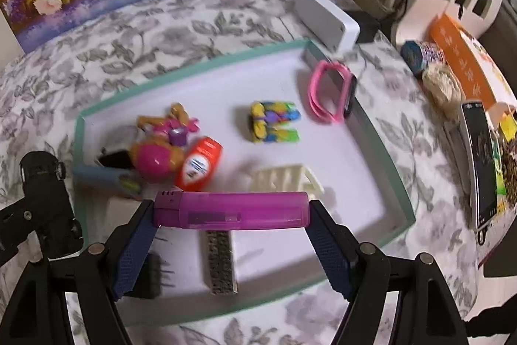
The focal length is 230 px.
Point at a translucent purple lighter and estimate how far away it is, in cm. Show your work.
Pixel: (215, 211)
Endpoints: (231, 193), (231, 230)
Size in the image = 230 - 193 = 37 px
Actual size ≈ 1.8 cm
Distance from the camera = focal length * actual size / size in the image = 230 * 1.8 / 37 = 11.2 cm
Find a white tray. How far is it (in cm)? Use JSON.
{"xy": [367, 198], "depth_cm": 18.2}
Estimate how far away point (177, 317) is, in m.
0.144
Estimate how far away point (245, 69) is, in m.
0.255
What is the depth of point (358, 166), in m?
0.196
